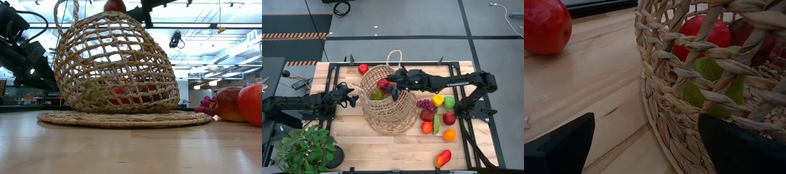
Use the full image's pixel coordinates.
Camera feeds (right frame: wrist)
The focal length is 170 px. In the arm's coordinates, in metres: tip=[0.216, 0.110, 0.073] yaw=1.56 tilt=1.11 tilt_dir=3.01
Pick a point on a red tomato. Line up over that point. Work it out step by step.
Red tomato: pixel (534, 25)
Spot straight below the gripper: (624, 166)
Error right in the picture: about -0.130 m
Error up in the picture: about 0.137 m
Picture right, in the arm's axes = (cos(yaw), sin(yaw)) = (cos(1.56), sin(1.56)) = (0.011, 1.000)
Picture up, in the arm's axes = (-sin(yaw), cos(yaw)) = (-1.000, 0.011)
Move = error right * picture right + error up * picture up = -0.130 * (0.011, 1.000) + 0.137 * (-1.000, 0.011) = (-0.138, -0.128) m
New position = tip + move = (0.216, 0.110) + (-0.138, -0.128) = (0.078, -0.018) m
Length of the move = sqrt((-0.138)^2 + (-0.128)^2) = 0.188 m
Lined up to begin with (within 0.02 m)? 0.188 >= 0.02, so no
